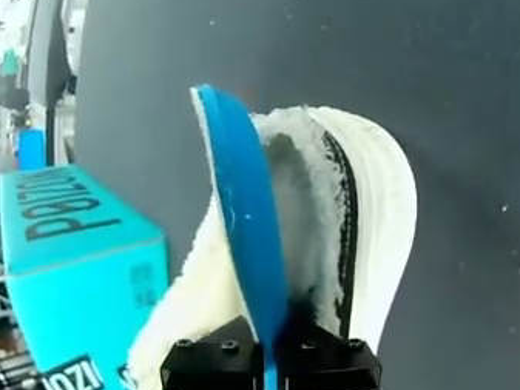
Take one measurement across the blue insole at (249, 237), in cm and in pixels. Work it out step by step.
Actual size ≈ 1.7 cm
Opposite edges: (229, 242), (280, 230)
Size in pixels = sqrt((280 - 229)^2 + (242 - 230)^2) = 52 px
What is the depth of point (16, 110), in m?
3.324
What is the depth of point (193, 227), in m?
0.261
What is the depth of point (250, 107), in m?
0.196
